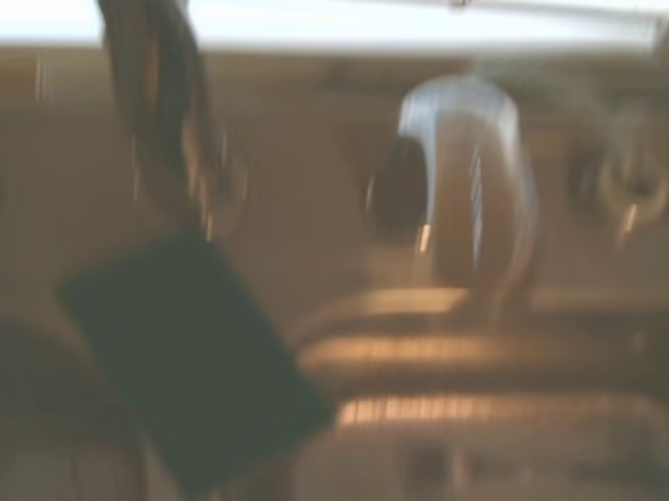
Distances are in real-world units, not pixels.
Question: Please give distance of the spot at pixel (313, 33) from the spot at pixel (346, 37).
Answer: About 23 millimetres.

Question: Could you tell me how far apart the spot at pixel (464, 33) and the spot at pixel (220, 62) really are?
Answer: About 173 millimetres.

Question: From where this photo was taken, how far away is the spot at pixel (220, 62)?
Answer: About 435 millimetres.

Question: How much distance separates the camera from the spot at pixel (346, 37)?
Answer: About 441 millimetres.

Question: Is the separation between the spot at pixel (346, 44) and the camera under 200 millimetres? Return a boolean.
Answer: False

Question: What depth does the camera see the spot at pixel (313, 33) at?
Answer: About 440 millimetres.

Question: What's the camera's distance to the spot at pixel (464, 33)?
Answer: About 446 millimetres.

